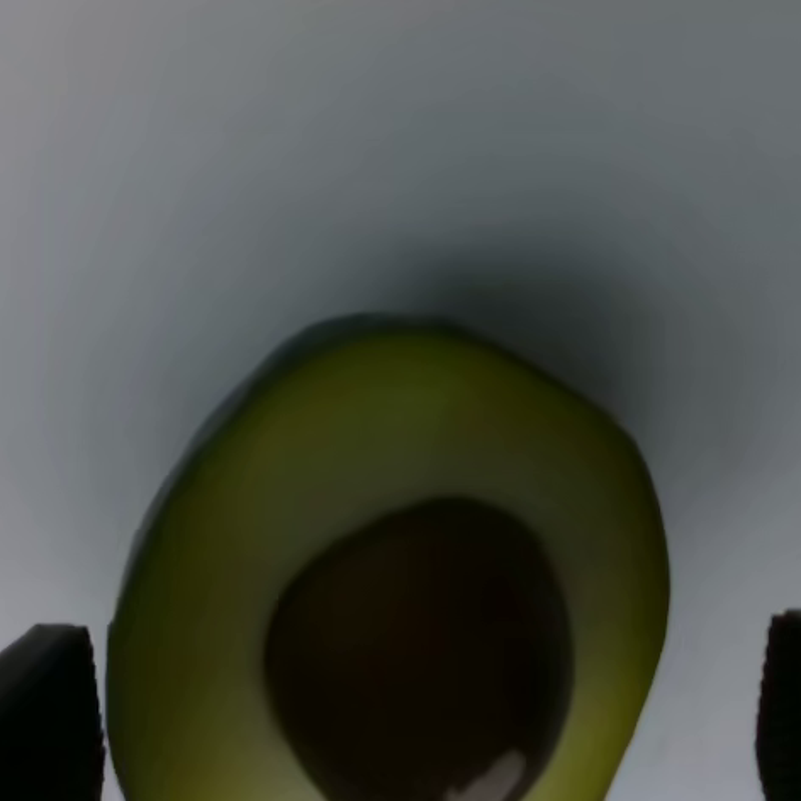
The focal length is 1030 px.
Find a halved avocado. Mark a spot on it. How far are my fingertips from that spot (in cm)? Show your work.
Where the fingertips would meet: at (431, 651), depth ≈ 12.4 cm
Halved avocado: at (394, 581), depth ≈ 10.4 cm
Ahead = object depth - fingertip depth = 10.4 - 12.4 = -2.0 cm
Right of the fingertips ≈ -0.4 cm
Down from the fingertips ≈ -1.2 cm
Straight-line distance = √(ahead² + right² + down²) = √((-2.0)² + (-0.4)² + (-1.2)²) = 2.4 cm
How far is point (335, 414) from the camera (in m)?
0.103
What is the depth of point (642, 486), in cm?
11.6
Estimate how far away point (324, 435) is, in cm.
10.4
